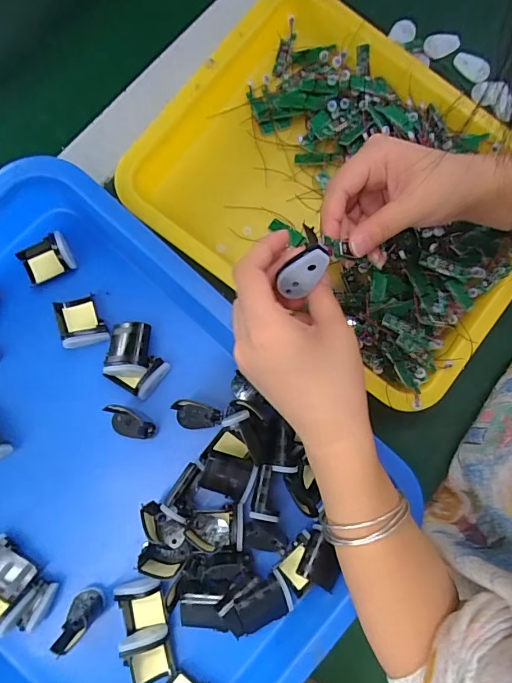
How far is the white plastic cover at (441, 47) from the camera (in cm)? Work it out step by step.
Edges: (422, 46), (460, 46)
Real size ≈ 3.7 cm
Size in the image = 460 - 422 = 38 px
Focal length ≈ 440 px
Depth = focal length × real size / size in the image = 440 × 3.7 / 38 = 42.8 cm
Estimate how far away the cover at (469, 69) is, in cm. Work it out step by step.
Edges: (454, 56), (488, 77)
Real size ≈ 3.9 cm
Size in the image = √((488 - 454)² + (77 - 56)²) = 40 px
Depth = focal length × real size / size in the image = 440 × 3.9 / 40 = 42.9 cm
